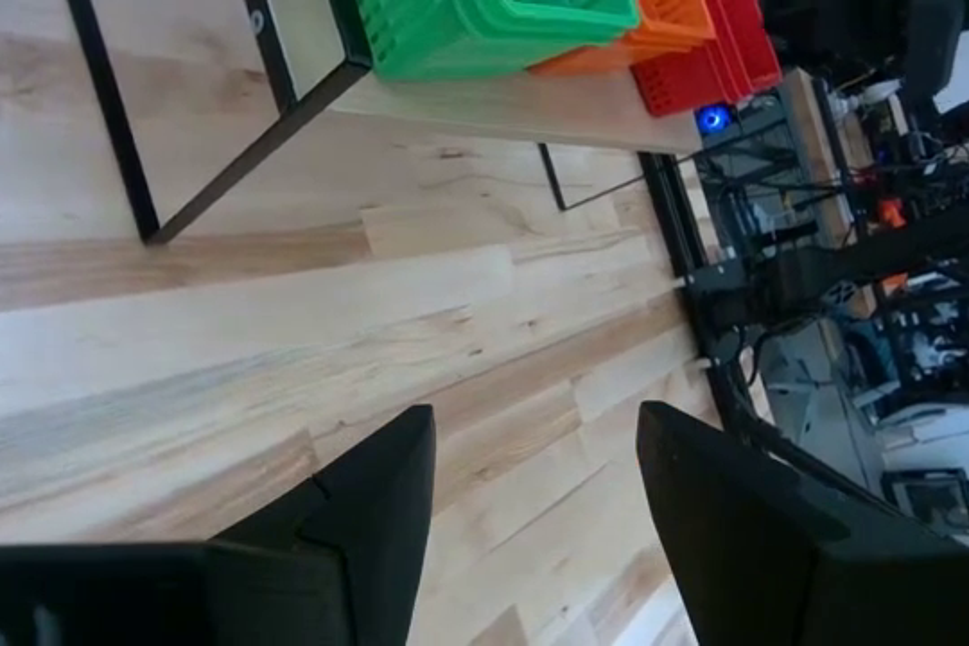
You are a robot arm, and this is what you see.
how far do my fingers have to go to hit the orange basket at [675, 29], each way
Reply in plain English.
The three-part move needed to put the fingertips on the orange basket at [675, 29] is 8.8 cm to the right, 9.9 cm up and 23.5 cm forward.
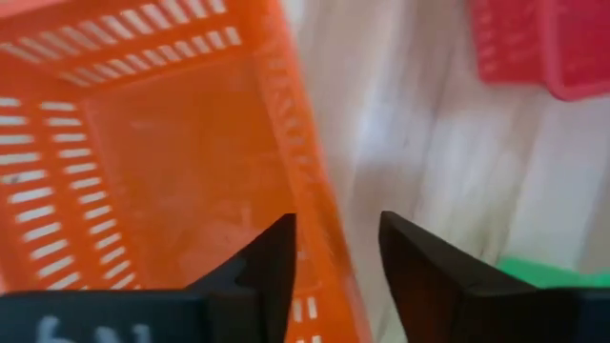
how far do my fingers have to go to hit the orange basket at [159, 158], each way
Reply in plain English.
The three-part move needed to put the fingertips on the orange basket at [159, 158] is 8.1 cm to the left, 1.0 cm up and 4.5 cm forward.
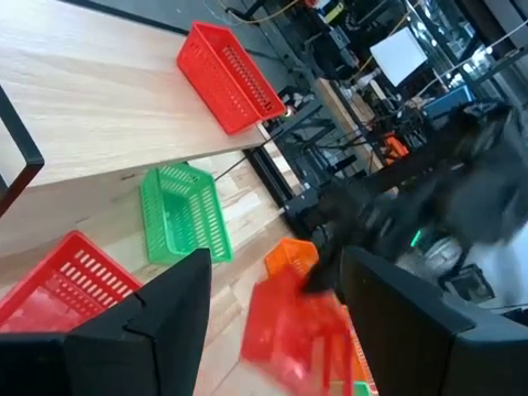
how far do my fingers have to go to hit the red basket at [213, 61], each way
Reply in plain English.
The three-part move needed to put the fingertips on the red basket at [213, 61] is 4.8 cm to the left, 6.9 cm up and 38.2 cm forward.
